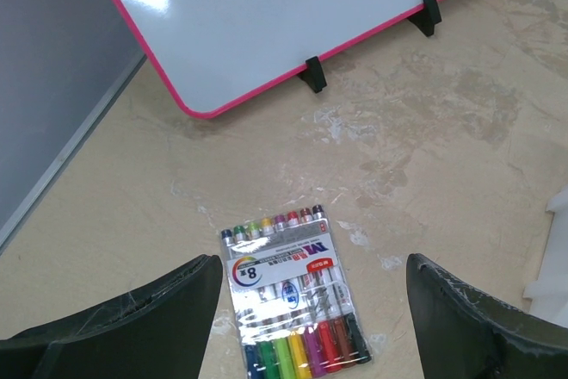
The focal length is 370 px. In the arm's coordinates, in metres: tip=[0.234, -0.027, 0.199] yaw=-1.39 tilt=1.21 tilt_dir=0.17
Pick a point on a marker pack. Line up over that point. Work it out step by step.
Marker pack: at (302, 338)
Where the gripper would land: (314, 306)
Error right in the picture ≈ -0.010 m
Error up in the picture ≈ -0.026 m
Picture right, in the arm's axes = (cos(yaw), sin(yaw)) = (cos(-1.39), sin(-1.39)) = (0.180, -0.984)
Picture up, in the arm's axes = (-sin(yaw), cos(yaw)) = (0.984, 0.180)
Move = error right * picture right + error up * picture up = -0.010 * (0.180, -0.984) + (-0.026) * (0.984, 0.180) = (-0.027, 0.005) m
Target = tip + move = (0.234, -0.027) + (-0.027, 0.005) = (0.207, -0.022) m
Length of the move = sqrt((-0.027)^2 + 0.005^2) = 0.027 m
Lined up already (within 0.02 m)? 0.027 >= 0.02, so no
